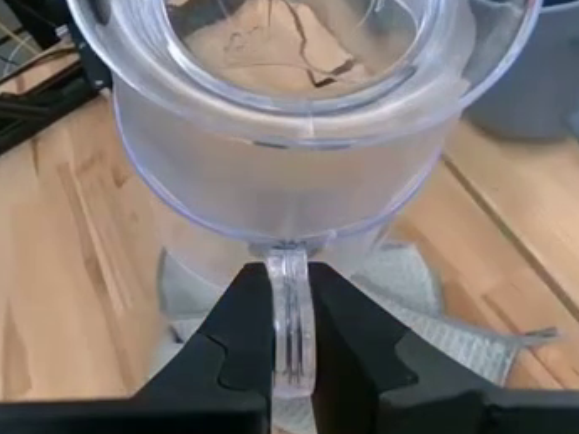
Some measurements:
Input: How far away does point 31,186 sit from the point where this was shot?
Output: About 63.8 centimetres from the camera.
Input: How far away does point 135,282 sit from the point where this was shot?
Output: About 51.0 centimetres from the camera.
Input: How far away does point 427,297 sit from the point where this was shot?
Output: About 41.6 centimetres from the camera.
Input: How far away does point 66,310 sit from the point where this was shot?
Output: About 51.5 centimetres from the camera.
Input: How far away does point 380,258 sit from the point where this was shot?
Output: About 43.3 centimetres from the camera.
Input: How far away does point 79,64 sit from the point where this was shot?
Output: About 71.3 centimetres from the camera.
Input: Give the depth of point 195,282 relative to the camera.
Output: 43.5 centimetres, roughly.
